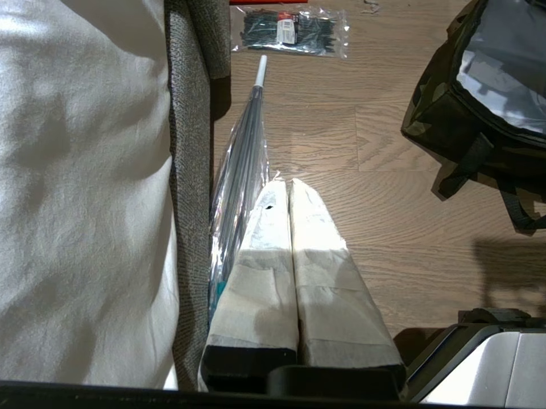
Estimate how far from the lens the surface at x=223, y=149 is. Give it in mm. The estimated depth of the surface at x=223, y=149 from the camera is 604 millimeters.
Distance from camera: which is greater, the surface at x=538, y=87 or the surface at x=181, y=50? Of the surface at x=538, y=87 and the surface at x=181, y=50, the camera is farther from the surface at x=538, y=87.
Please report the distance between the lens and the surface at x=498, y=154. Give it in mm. The surface at x=498, y=154 has a depth from the camera of 601 millimeters.
